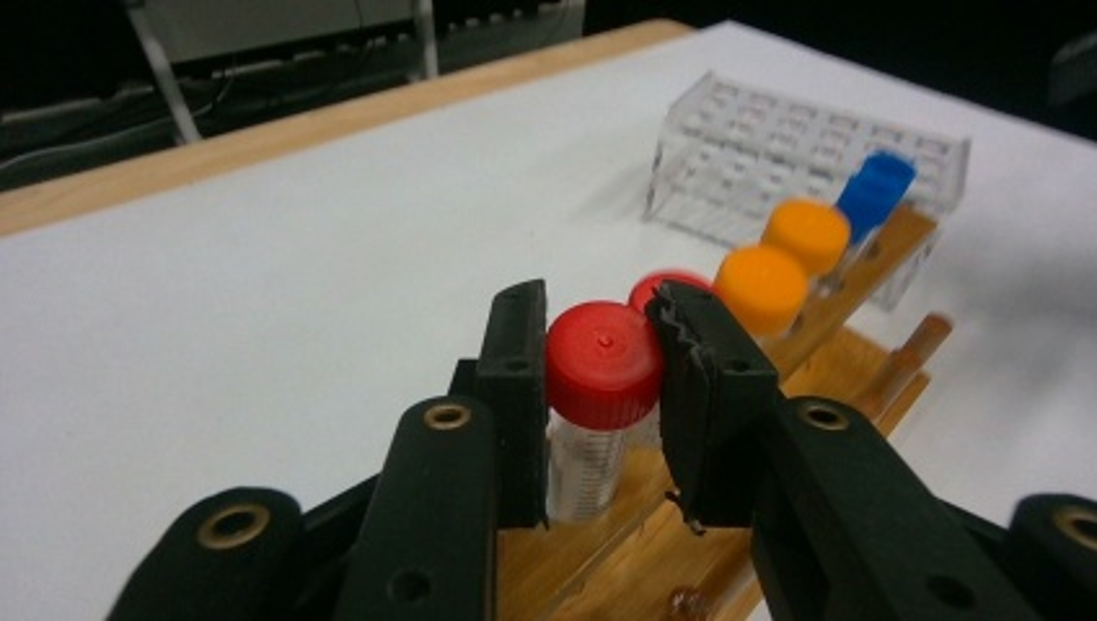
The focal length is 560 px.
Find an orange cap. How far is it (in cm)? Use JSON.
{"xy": [759, 288], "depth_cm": 13.0}
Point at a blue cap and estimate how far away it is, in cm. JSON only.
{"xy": [878, 187], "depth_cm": 17.3}
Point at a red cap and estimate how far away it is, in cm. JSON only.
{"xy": [604, 360], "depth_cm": 9.3}
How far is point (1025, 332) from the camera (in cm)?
30.6
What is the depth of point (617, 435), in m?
0.099
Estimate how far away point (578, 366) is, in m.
0.093
